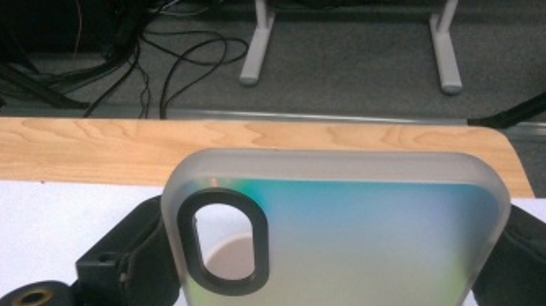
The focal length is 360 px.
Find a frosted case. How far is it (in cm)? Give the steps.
Location: (341, 269)
Edge pixels: (178, 270), (479, 270)
Apparent size = 479 − 178 = 301 px
True size ≈ 6.5 cm
Depth = focal length × true size / apparent size = 360 × 6.5 / 301 = 7.8 cm
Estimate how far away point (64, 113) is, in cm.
132.4
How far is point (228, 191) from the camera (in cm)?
6.6
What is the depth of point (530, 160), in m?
1.142
